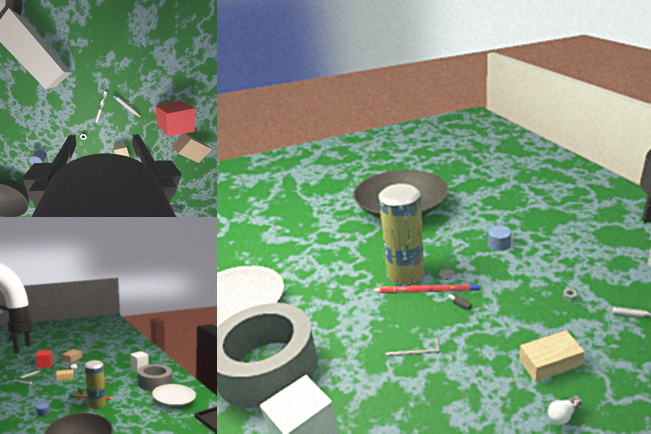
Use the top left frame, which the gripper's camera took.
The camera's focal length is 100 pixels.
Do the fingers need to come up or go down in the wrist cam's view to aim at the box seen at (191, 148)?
Camera frame says down.
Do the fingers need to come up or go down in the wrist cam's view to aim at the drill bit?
Camera frame says up.
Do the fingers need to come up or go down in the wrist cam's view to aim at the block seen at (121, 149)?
Camera frame says down.
